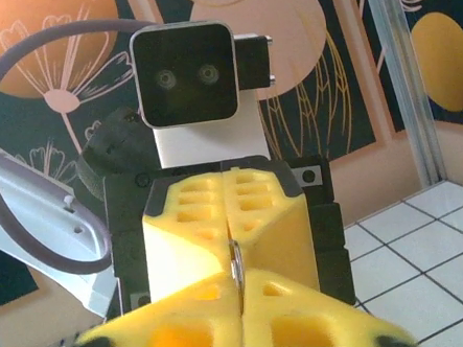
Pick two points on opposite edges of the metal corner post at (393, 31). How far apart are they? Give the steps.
Real span ≈ 5.1 cm
Edge pixels: (379, 36), (407, 28)
Span in pixels = √((407 - 379)² + (36 - 28)²) = 29 px
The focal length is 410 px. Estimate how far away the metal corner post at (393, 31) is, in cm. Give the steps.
Depth = focal length × real span / span in pixels = 410 × 5.1 / 29 = 72.1 cm
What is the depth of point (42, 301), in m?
0.751
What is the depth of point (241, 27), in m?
0.745
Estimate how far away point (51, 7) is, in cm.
67.7
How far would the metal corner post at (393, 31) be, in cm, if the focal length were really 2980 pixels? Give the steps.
Depth = focal length × real span / span in pixels = 2980 × 5.1 / 29 = 524.1 cm
